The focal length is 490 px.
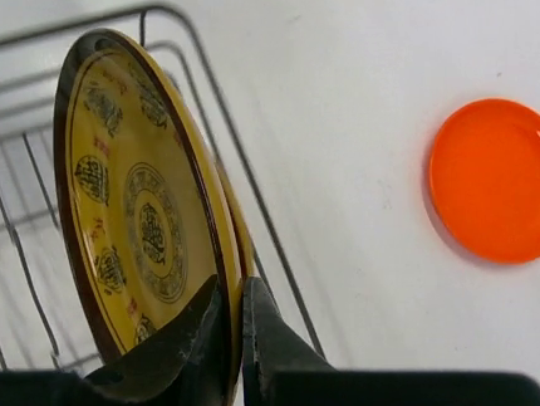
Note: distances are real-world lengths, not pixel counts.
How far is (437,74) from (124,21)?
0.28 meters

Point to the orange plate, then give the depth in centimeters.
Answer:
(501,180), 45.6 centimeters

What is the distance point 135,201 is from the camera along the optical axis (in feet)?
0.66

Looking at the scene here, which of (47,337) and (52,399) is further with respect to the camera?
(47,337)

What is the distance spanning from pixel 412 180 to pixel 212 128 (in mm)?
181

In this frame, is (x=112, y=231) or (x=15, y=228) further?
(x=15, y=228)

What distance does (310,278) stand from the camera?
40.5cm

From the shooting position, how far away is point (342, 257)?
1.359 feet

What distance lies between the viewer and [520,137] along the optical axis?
466 mm

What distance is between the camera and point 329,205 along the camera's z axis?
0.42 metres

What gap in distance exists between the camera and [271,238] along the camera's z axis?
40.0cm

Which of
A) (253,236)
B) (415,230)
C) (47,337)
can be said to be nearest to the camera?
(47,337)

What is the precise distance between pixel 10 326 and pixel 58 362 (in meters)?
0.04

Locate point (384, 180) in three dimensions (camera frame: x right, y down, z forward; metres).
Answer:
(0.100, -0.019, 0.435)

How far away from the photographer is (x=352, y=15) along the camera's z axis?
452 mm

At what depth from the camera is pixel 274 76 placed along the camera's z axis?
42.5cm

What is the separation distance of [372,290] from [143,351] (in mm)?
350

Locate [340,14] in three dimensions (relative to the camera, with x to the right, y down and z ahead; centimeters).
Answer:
(6.3, -16.8, 45.0)
